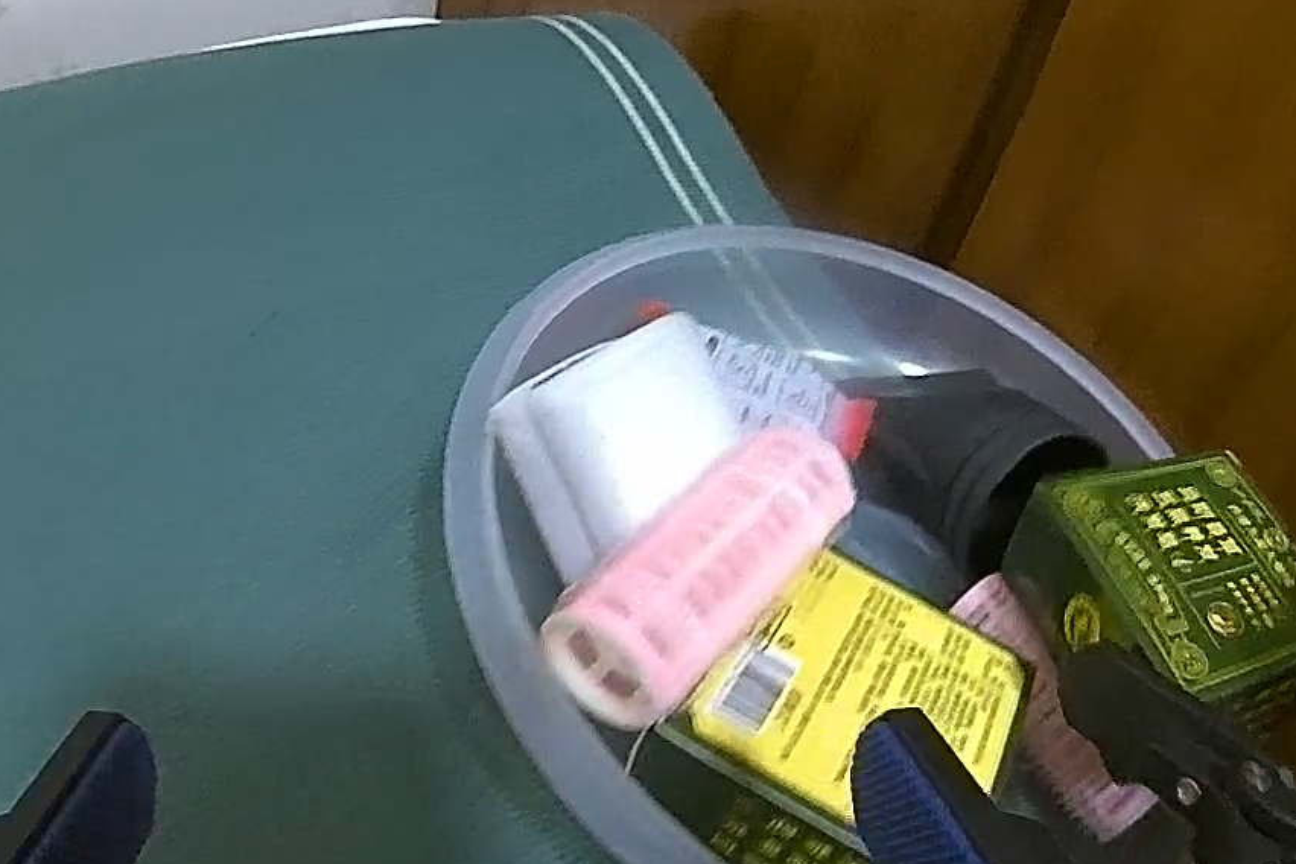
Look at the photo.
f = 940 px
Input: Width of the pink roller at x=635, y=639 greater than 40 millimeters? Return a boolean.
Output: False
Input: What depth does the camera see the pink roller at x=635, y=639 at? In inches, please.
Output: 5.6 inches
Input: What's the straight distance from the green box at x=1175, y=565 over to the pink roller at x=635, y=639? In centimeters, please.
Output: 12.3 centimeters
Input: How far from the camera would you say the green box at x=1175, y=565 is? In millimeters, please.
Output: 161 millimeters
